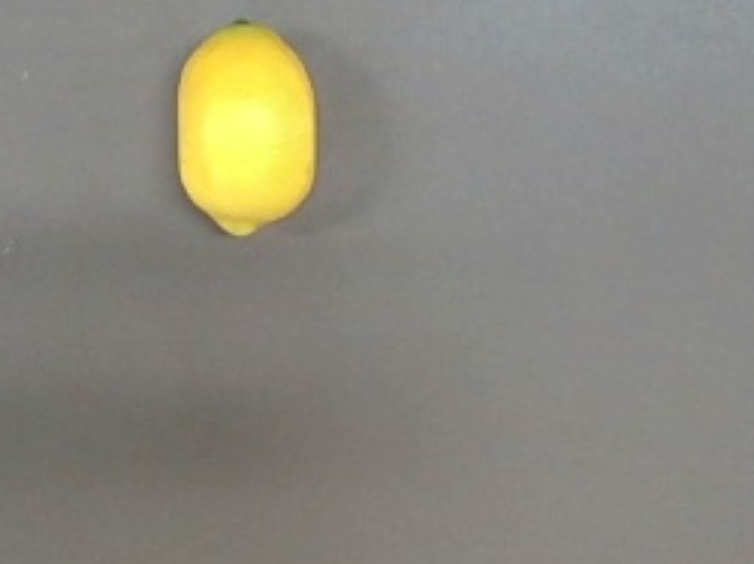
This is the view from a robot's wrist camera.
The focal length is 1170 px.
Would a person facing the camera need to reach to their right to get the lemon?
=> Yes.
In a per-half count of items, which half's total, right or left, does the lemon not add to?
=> Right.
